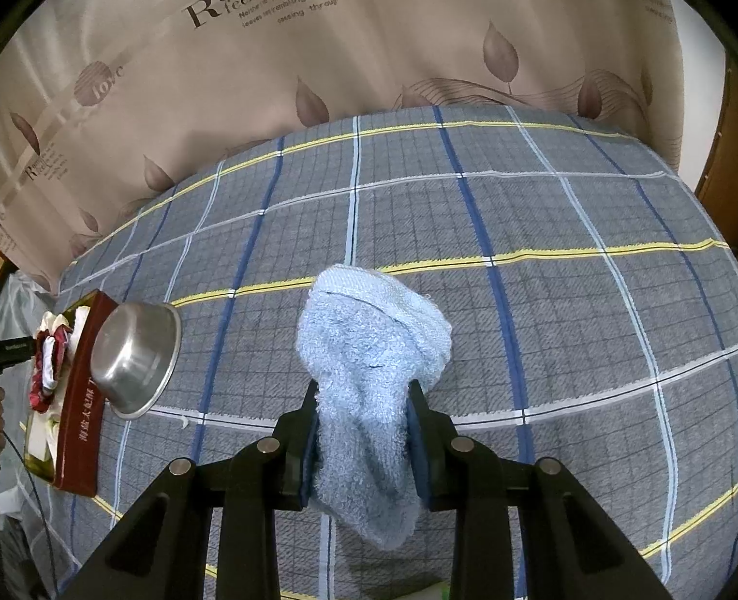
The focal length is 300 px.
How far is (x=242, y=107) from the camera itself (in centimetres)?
32.5

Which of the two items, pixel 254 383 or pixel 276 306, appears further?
pixel 276 306

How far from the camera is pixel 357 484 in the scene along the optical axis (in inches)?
3.16

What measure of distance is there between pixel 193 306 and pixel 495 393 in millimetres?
260

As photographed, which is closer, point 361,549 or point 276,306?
point 361,549

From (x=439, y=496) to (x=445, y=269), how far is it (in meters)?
0.165

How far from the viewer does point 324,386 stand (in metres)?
0.099

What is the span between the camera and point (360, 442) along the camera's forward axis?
87mm

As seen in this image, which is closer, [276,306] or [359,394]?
[359,394]

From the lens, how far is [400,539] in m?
0.089

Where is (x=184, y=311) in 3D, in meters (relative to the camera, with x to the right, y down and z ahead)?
(-0.177, 0.009, 0.247)

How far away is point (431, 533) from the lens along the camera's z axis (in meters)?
0.113

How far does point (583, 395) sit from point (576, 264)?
9.9 centimetres

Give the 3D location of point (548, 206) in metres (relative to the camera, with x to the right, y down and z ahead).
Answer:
(0.157, -0.083, 0.218)

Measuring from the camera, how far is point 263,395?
0.180m

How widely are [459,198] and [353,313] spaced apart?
0.184 metres

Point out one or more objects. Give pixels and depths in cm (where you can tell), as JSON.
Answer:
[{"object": "leaf-printed curtain", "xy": [316, 56]}, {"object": "light blue towel", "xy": [370, 341], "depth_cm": 10.7}]

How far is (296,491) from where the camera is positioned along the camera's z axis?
0.199 feet
